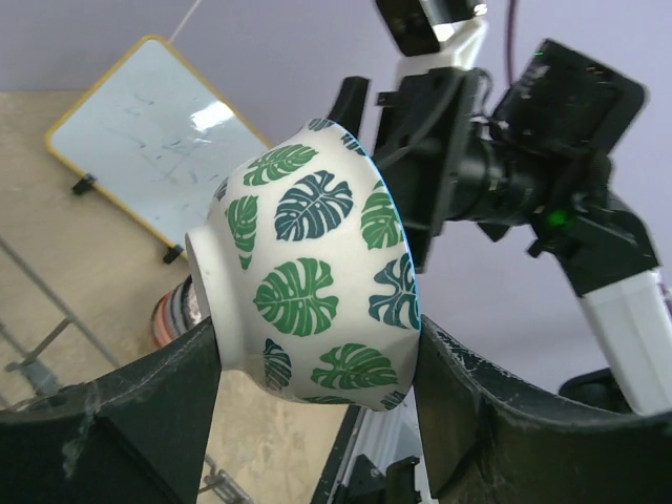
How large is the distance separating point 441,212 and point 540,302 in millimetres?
596

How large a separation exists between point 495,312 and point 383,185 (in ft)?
2.247

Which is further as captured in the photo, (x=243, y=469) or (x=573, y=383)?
(x=243, y=469)

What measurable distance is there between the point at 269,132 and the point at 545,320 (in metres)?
0.596

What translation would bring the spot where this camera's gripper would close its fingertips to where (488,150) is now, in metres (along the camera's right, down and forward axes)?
(0.100, -0.090, 0.106)

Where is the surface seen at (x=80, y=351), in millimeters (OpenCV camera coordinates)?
(-288, 105, 446)

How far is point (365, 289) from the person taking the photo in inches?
4.77

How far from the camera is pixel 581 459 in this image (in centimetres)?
4.8

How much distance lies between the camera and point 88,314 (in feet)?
1.556

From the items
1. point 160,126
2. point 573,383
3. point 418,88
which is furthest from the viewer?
point 160,126

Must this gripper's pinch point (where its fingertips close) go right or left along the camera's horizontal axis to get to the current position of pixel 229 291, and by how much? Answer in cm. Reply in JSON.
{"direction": "left", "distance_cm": 2.8}

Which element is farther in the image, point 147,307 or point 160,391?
point 147,307

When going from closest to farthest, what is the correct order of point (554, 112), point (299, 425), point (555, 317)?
point (554, 112) → point (299, 425) → point (555, 317)

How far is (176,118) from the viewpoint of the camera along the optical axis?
571 millimetres

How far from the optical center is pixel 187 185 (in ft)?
1.940

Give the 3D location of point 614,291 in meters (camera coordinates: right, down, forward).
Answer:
(0.205, 0.027, 0.303)

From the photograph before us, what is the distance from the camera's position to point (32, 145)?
1.753 feet

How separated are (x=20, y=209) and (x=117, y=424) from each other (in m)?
0.539

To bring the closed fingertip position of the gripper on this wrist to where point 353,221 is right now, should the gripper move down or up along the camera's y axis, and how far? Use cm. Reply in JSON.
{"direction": "up", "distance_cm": 3.5}

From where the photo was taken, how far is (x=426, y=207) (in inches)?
8.13

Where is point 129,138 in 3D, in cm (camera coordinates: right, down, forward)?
(-29.0, -16.1, 55.5)

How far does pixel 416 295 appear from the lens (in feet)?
0.406

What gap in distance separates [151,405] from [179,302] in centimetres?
39.2

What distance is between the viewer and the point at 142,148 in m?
0.563

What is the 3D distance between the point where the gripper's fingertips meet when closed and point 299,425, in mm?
541

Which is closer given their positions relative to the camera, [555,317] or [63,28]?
[63,28]

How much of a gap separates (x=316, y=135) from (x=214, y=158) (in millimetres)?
500
